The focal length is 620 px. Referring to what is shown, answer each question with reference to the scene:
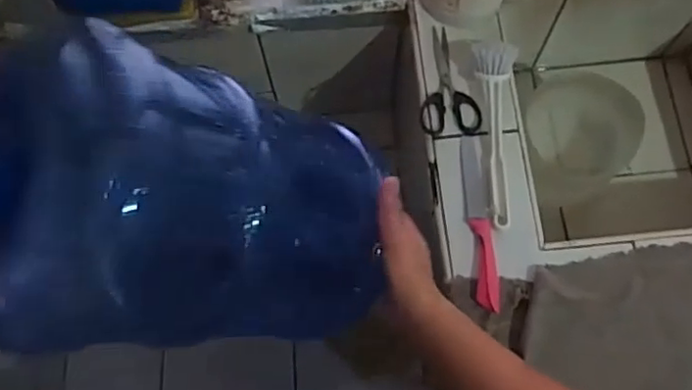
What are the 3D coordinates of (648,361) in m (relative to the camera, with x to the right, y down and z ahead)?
(0.305, 0.168, 0.621)

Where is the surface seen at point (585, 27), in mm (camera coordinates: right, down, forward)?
(343, -239, 881)

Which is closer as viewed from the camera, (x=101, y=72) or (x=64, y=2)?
(x=101, y=72)

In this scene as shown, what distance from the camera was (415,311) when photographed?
0.571m

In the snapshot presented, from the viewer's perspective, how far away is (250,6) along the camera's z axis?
764 mm

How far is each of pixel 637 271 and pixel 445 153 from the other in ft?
0.790

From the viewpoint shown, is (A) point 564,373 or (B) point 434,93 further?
(B) point 434,93

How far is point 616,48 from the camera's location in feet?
3.003

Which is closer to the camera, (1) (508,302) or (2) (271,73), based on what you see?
(1) (508,302)

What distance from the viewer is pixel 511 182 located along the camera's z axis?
682mm

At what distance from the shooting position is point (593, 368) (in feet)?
2.022

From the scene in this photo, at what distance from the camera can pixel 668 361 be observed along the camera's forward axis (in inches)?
24.43

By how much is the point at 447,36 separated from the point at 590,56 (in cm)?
30.6

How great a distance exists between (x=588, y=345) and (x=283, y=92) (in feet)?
1.900

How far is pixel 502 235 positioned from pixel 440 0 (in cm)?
29.4

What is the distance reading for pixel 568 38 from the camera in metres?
0.906

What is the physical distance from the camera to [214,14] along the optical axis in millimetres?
762

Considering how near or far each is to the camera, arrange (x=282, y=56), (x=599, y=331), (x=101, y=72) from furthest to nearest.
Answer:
1. (x=282, y=56)
2. (x=599, y=331)
3. (x=101, y=72)

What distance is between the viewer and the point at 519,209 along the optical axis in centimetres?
67.6

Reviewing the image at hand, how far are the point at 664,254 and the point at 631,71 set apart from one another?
40.7 cm

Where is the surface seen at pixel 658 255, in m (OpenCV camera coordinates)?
(0.336, 0.065, 0.661)

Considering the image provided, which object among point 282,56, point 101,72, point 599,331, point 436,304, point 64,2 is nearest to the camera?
point 101,72

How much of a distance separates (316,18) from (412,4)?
0.398 feet
